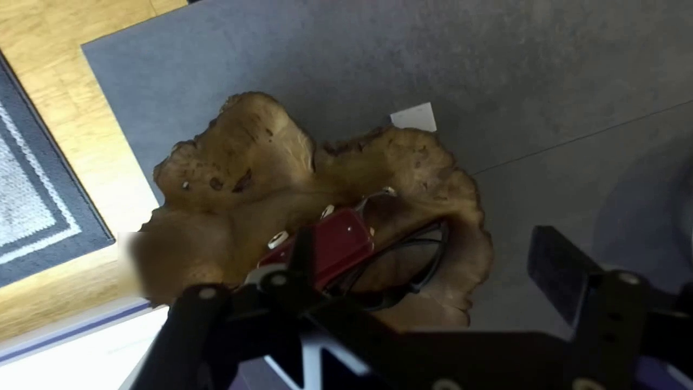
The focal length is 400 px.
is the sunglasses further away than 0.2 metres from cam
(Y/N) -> Y
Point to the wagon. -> I can't find the wagon in this picture.
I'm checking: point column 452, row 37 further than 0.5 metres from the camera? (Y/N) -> N
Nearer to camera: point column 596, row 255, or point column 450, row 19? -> point column 450, row 19
